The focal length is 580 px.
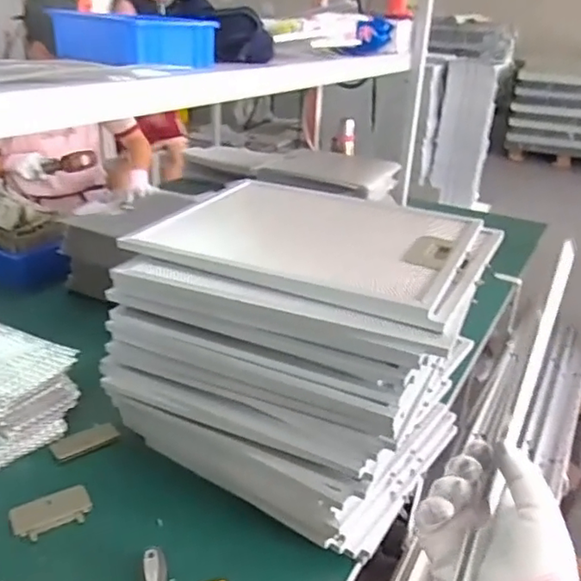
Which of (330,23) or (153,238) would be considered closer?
(153,238)

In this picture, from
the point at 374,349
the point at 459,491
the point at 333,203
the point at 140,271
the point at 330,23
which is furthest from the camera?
the point at 330,23

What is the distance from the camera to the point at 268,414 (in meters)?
0.62

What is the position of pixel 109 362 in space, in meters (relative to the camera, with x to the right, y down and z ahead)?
(-0.213, 0.084, 0.685)

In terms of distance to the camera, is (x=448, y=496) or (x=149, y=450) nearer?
(x=448, y=496)

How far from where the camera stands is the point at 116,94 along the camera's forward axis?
1.58 m

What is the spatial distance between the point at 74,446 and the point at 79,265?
0.47 m

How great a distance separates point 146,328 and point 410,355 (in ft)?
0.99

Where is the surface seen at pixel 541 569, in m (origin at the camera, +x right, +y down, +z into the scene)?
(0.155, 0.172, 0.359)

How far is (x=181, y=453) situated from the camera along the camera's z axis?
2.469ft

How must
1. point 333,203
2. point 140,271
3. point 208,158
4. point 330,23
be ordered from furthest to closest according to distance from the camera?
point 208,158, point 330,23, point 333,203, point 140,271

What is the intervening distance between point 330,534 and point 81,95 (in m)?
1.38

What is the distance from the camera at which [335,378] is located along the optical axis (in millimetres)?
558

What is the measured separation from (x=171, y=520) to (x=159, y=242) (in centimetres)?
33.1

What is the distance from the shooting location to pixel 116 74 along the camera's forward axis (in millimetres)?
786

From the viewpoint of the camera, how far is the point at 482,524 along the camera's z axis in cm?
40.9

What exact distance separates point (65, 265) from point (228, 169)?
0.75m

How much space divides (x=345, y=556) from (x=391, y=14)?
150.3 cm

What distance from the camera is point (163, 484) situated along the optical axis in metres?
0.74

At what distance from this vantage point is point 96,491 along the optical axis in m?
0.72

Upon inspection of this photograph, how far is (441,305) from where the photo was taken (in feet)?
1.72

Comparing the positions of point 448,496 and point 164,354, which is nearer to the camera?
point 448,496

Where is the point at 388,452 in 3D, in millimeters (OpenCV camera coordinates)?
(92, 153, 552)
